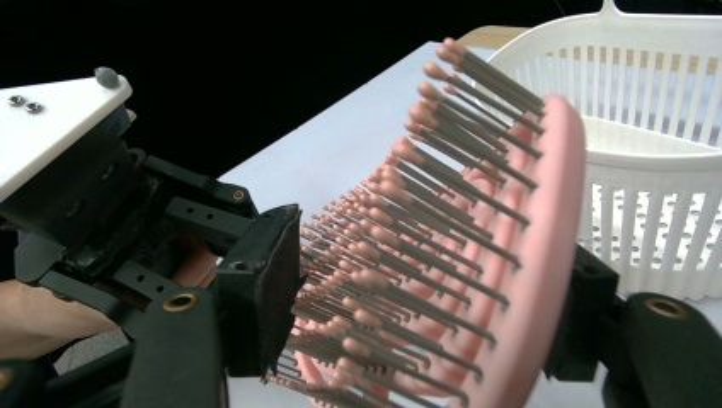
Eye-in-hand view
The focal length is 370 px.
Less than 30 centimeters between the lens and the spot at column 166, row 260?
Yes
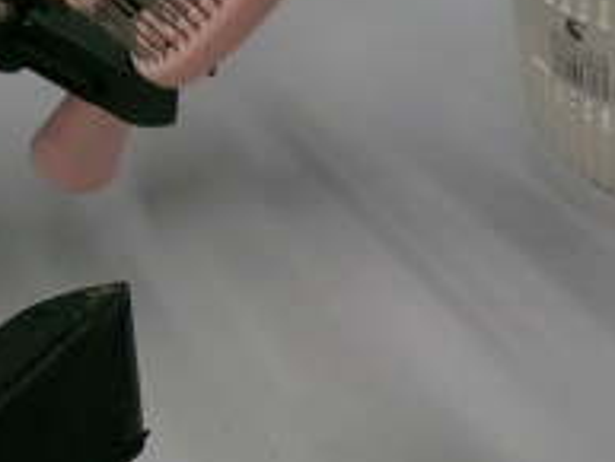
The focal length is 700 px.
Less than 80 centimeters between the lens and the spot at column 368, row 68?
Yes
